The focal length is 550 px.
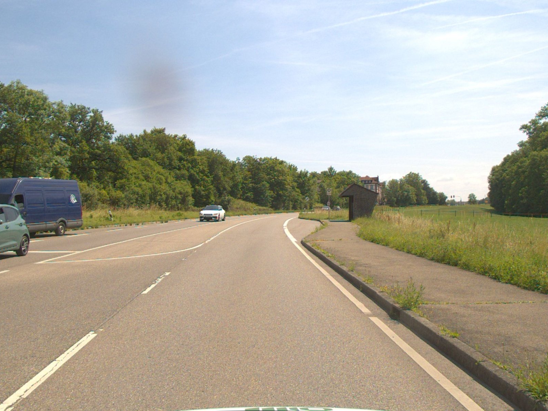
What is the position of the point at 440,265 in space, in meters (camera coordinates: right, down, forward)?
(3.64, 1.25, 12.20)

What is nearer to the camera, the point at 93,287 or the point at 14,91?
the point at 93,287

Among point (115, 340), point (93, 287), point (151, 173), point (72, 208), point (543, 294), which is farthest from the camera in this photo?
point (151, 173)

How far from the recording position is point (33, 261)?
14.8m

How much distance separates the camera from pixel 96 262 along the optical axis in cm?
1467

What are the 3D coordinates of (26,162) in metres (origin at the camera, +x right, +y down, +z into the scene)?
(-23.29, -3.87, 51.49)

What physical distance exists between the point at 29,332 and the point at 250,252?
11707 millimetres

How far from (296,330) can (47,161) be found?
50019 mm

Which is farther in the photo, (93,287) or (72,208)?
(72,208)

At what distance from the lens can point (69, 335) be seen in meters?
6.48

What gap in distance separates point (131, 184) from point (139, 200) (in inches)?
111

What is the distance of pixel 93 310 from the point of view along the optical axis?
7999 millimetres

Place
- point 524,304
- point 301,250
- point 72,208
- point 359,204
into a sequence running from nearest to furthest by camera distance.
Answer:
point 524,304, point 301,250, point 72,208, point 359,204

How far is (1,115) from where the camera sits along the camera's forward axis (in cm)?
5320

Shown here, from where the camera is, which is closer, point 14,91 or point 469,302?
point 469,302

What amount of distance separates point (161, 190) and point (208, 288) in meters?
61.6

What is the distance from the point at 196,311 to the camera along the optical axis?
8031mm

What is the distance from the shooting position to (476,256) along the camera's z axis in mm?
11688

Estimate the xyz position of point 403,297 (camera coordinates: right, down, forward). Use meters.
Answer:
(1.80, 1.22, 7.78)

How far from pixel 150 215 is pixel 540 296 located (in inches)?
2002

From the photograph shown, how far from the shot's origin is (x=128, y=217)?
165 feet

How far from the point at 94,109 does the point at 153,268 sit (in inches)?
2147

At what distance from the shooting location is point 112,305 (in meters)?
8.47
